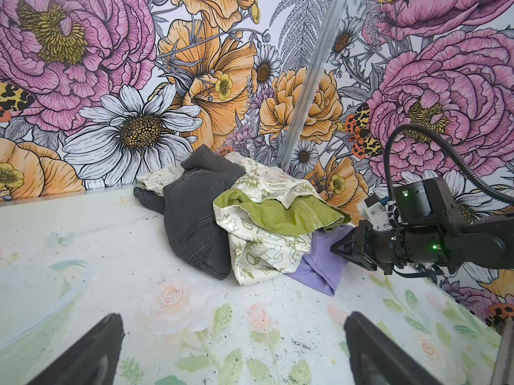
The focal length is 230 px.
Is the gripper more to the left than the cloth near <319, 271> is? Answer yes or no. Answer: yes
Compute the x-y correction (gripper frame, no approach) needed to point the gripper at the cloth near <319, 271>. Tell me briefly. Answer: The gripper should go 17.8 cm right and 25.3 cm down.
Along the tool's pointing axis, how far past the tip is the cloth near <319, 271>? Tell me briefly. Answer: Approx. 29.6 cm.
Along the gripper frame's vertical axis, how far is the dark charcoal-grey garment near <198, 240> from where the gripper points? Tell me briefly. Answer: It's 16.7 cm down.
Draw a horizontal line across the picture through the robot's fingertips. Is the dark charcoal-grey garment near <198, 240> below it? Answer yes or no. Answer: No.
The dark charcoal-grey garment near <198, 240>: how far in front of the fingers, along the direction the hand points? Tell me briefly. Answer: Close to 28.3 cm.
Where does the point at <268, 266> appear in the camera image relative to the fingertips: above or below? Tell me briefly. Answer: In the camera image, the point at <268, 266> is above the fingertips.
